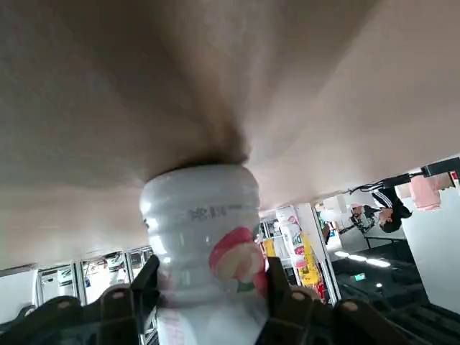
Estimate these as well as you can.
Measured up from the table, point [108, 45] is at 0.0 inches.
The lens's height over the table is 1.3 inches.
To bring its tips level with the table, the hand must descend 2.0 inches.
